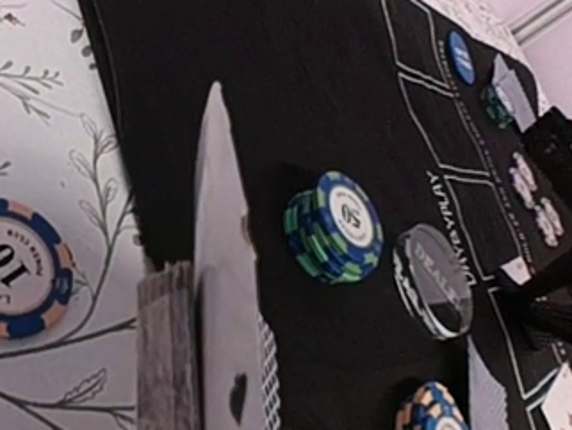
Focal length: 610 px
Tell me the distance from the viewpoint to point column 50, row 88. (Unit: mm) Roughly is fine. 187 mm.
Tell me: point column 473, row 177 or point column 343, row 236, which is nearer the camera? Point column 343, row 236.
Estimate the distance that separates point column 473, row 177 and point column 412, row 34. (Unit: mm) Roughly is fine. 115 mm.
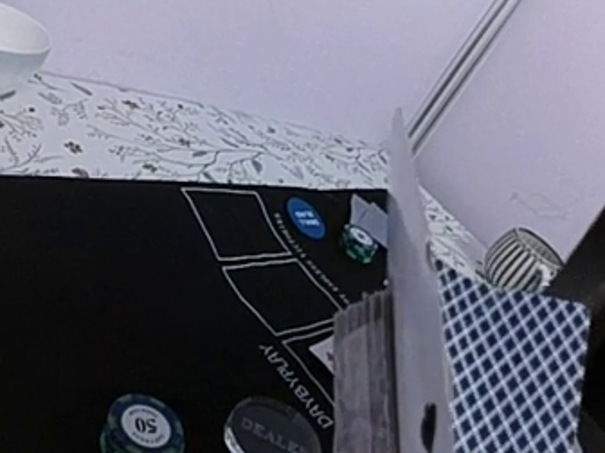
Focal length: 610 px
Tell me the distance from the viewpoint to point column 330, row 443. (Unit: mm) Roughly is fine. 371 mm.
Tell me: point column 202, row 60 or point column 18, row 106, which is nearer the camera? Point column 18, row 106.
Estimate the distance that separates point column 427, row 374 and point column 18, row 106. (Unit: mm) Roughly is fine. 528 mm.
